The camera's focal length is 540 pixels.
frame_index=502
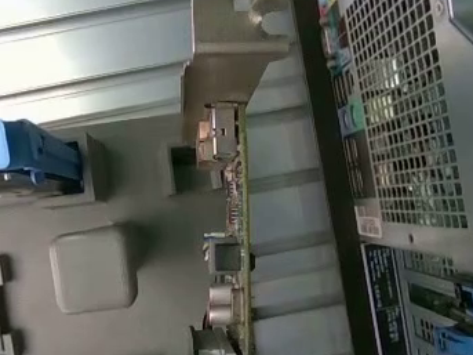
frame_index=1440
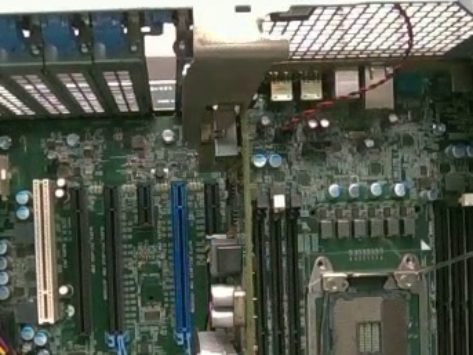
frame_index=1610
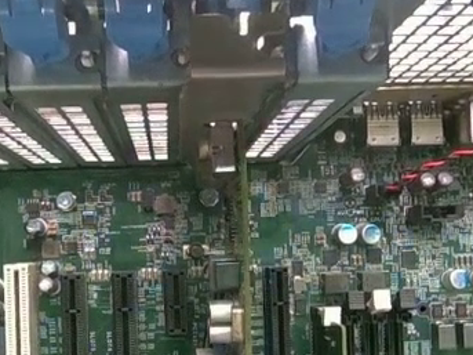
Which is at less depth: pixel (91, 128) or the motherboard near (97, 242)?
Looking at pixel (91, 128) and the motherboard near (97, 242), what sits nearer the lens is pixel (91, 128).
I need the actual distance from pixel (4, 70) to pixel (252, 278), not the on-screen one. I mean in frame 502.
The 3D distance between pixel (4, 70) and pixel (252, 278) comes to 201 millimeters.
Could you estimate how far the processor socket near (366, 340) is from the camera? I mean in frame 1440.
The processor socket near (366, 340) appears at a camera distance of 337 millimeters.
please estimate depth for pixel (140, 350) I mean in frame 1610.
From the lens, pixel (140, 350) is about 212 millimeters away.
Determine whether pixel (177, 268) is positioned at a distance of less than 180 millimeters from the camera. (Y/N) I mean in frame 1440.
N
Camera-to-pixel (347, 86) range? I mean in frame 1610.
Seen from the camera, pixel (347, 86) lies at a depth of 126 millimeters.
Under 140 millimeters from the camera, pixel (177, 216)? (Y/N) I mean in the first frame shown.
N
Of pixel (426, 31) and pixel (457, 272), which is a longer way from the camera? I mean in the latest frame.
Of pixel (426, 31) and pixel (457, 272), the more distant from the viewpoint is pixel (457, 272).
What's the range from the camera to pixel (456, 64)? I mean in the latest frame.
The camera sees pixel (456, 64) at a depth of 183 millimeters.
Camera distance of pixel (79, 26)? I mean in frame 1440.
Pixel (79, 26) is at a depth of 226 millimeters.
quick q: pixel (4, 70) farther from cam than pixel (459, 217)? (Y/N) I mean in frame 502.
Y
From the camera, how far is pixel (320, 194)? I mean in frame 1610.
The depth of pixel (320, 194) is 229 millimeters.
